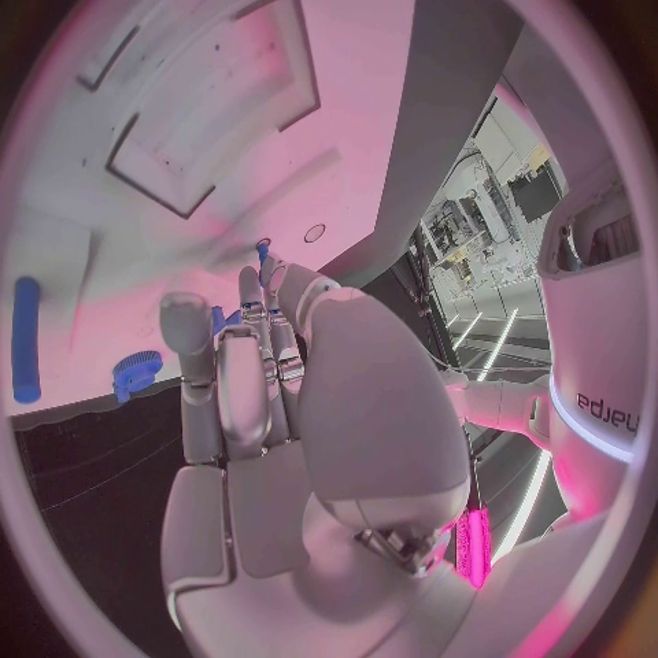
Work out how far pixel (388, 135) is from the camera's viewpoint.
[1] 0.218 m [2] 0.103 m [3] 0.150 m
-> 2
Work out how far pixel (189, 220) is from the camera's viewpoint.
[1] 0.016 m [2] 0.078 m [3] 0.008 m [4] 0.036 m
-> 2
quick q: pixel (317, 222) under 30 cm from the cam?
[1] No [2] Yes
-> 2
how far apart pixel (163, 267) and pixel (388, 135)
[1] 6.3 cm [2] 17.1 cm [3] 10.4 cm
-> 2
